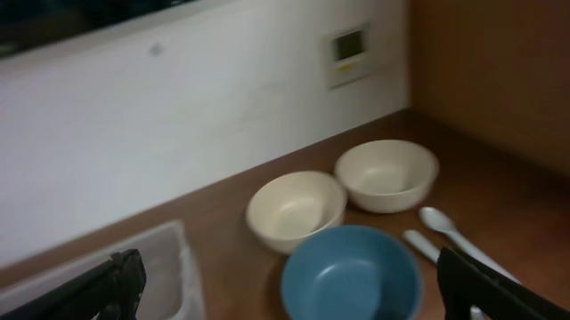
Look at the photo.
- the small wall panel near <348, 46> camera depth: 673 mm
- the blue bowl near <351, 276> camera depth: 419 mm
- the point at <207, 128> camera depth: 679 mm
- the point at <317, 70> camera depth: 688 mm
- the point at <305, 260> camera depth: 416 mm
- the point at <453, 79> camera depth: 634 mm
